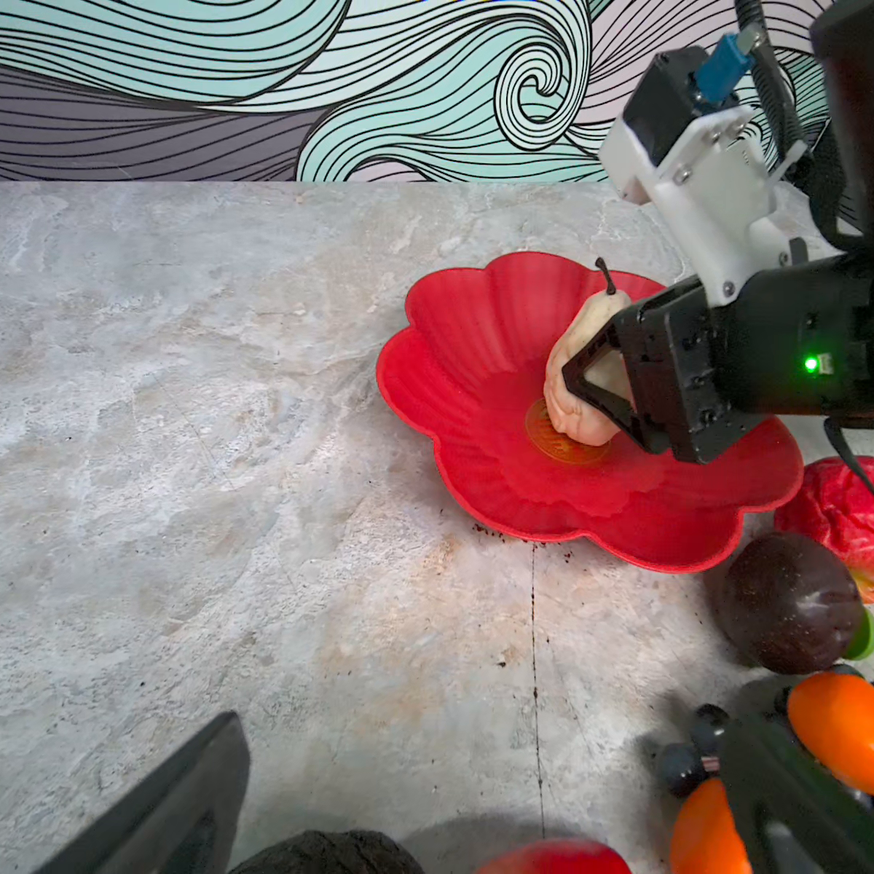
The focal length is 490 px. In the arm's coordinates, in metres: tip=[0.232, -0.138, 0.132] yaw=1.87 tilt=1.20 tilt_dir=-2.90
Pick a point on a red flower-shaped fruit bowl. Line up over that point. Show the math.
Red flower-shaped fruit bowl: pixel (549, 489)
Spot straight below the gripper: (431, 828)
Offset right in the picture ≈ 0.061 m
Offset up in the picture ≈ 0.158 m
Picture right, in the arm's axes = (cos(yaw), sin(yaw)) = (cos(1.87), sin(1.87)) = (-0.295, 0.956)
Picture up, in the arm's axes = (-sin(yaw), cos(yaw)) = (-0.956, -0.295)
Move = offset right × picture right + offset up × picture up = 0.061 × (-0.295, 0.956) + 0.158 × (-0.956, -0.295) = (-0.169, 0.012) m
New position = tip + move = (0.232, -0.138) + (-0.169, 0.012) = (0.063, -0.126) m
Distance to move = √((-0.169)² + 0.012²) = 0.169 m
Already lined up (within 0.02 m)? 0.169 ≥ 0.02, so no
